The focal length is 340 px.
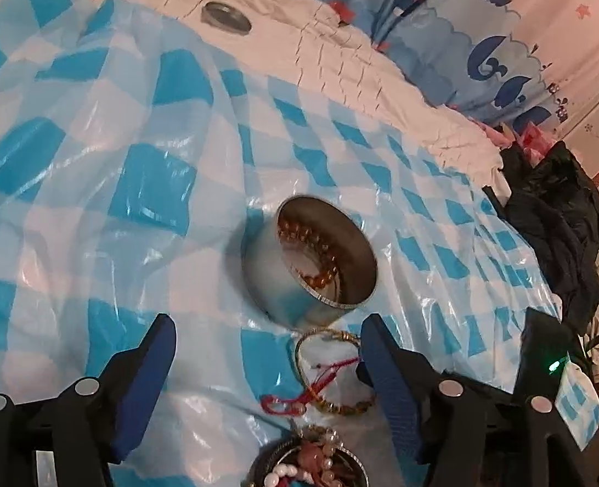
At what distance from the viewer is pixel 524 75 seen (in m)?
0.99

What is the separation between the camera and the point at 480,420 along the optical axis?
0.222 ft

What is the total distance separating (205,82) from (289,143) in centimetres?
13.7

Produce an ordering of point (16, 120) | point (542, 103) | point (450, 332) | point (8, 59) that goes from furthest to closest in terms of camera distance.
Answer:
point (542, 103)
point (450, 332)
point (8, 59)
point (16, 120)

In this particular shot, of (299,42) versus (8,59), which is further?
(299,42)

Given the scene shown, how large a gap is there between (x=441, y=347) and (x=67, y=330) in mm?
315

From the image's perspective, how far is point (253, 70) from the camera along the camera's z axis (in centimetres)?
43.9

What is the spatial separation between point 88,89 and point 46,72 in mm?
56

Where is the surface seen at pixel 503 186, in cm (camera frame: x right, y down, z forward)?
(66.4, -17.4, 93.8)

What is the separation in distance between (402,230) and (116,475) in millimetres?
391

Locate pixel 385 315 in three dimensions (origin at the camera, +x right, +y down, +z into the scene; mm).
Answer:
(80, 67, 301)

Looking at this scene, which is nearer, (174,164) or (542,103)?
(174,164)

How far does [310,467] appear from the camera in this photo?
6.56 inches

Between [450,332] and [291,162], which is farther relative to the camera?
[291,162]

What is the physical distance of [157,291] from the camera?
19.6cm

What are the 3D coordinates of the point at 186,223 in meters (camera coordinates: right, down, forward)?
(-0.075, -0.013, 0.217)

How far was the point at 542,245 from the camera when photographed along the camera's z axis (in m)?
0.77

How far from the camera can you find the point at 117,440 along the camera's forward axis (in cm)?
6.1

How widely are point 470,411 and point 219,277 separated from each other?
19.3 centimetres

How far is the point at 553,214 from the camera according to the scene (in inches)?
30.29

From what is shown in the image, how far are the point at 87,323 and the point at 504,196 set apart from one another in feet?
3.57

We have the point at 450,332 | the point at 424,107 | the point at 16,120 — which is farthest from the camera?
the point at 424,107

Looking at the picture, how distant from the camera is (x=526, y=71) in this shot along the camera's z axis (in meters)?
0.97
